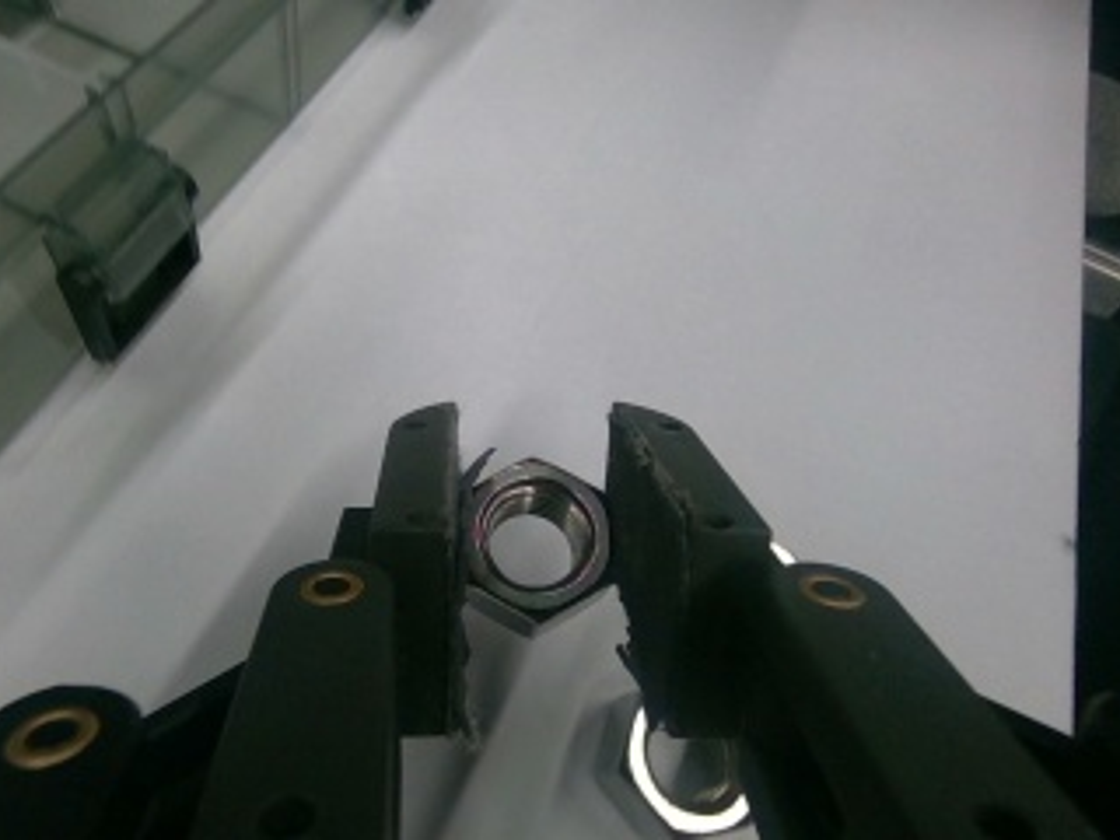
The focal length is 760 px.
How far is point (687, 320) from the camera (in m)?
0.161
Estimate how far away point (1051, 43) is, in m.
0.239
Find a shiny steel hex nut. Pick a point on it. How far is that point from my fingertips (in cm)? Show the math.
Where the fingertips would meet: at (534, 470), depth ≈ 11.4 cm
Shiny steel hex nut: at (565, 596), depth ≈ 9.4 cm
Forward = object depth - fingertip depth = 9.4 - 11.4 = -2.0 cm
Right of the fingertips ≈ 0.2 cm
Down from the fingertips ≈ 1.4 cm
Total distance = √(forward² + right² + down²) = √((-2.0)² + 0.2² + 1.4²) = 2.4 cm
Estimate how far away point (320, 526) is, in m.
0.128
